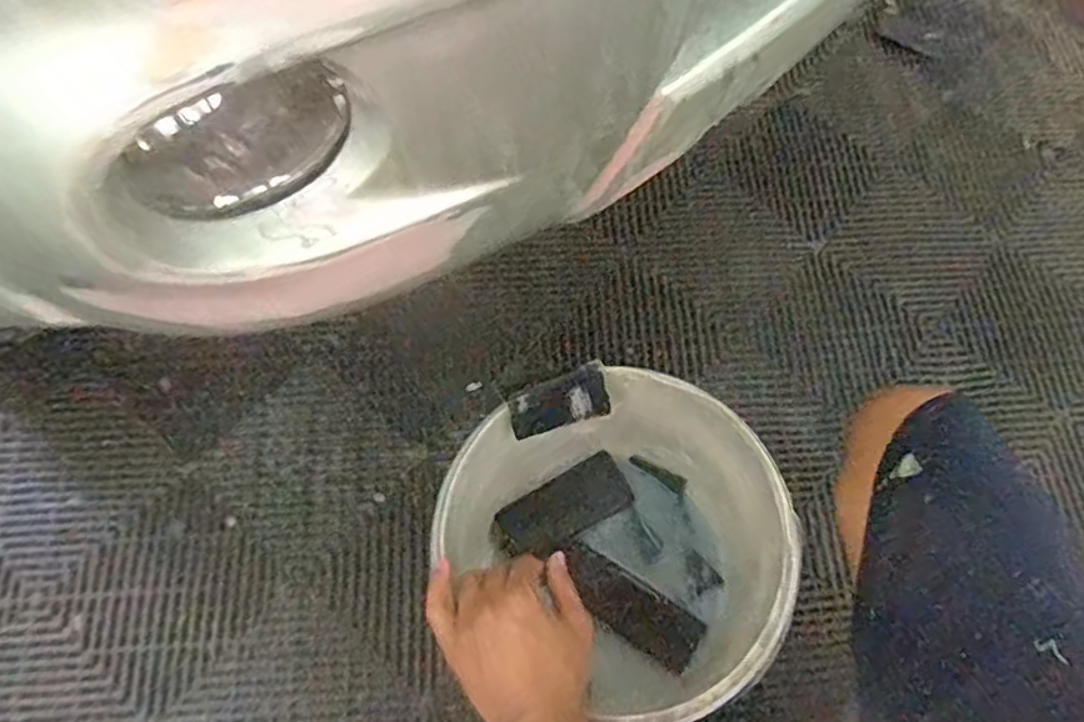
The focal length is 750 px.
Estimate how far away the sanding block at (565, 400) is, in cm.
68.0
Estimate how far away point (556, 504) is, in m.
0.819
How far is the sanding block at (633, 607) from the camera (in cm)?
78.5
